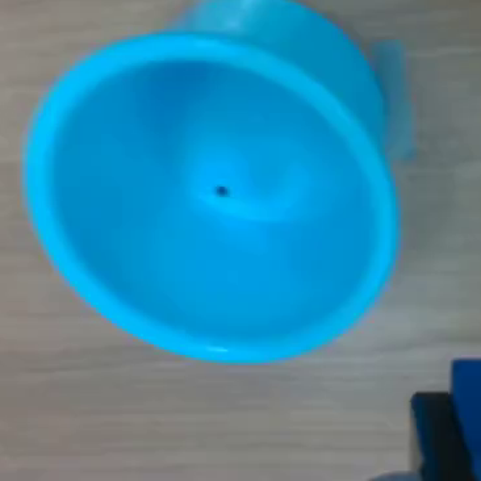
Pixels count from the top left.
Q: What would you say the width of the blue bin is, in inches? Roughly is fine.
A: Roughly 4 inches
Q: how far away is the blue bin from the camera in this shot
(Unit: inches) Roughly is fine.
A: Roughly 11 inches
